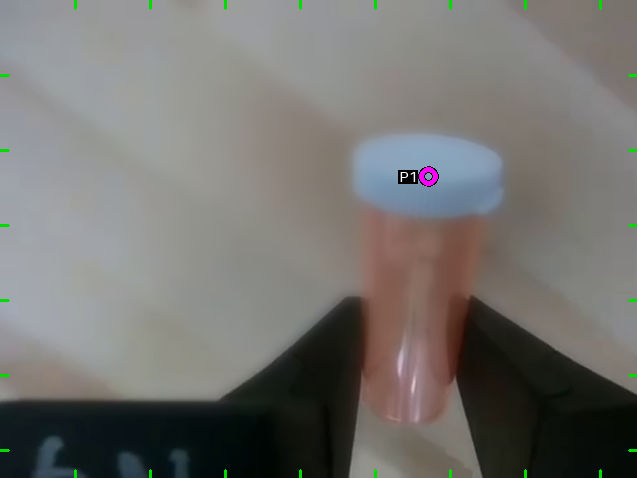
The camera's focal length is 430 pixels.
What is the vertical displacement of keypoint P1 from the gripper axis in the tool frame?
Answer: Should be 4.1 centimeters up.
